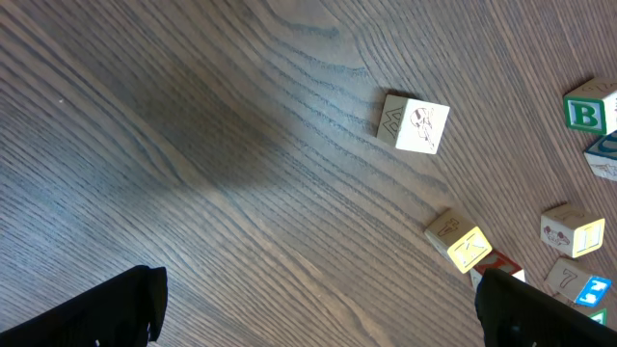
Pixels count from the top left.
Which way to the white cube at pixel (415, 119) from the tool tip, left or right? Right
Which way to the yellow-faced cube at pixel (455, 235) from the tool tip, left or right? Right
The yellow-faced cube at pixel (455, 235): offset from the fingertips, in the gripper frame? 0.108m right / 0.069m down / 0.115m forward
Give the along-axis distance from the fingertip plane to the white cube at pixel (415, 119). 0.112m
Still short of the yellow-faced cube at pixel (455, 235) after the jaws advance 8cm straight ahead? Yes
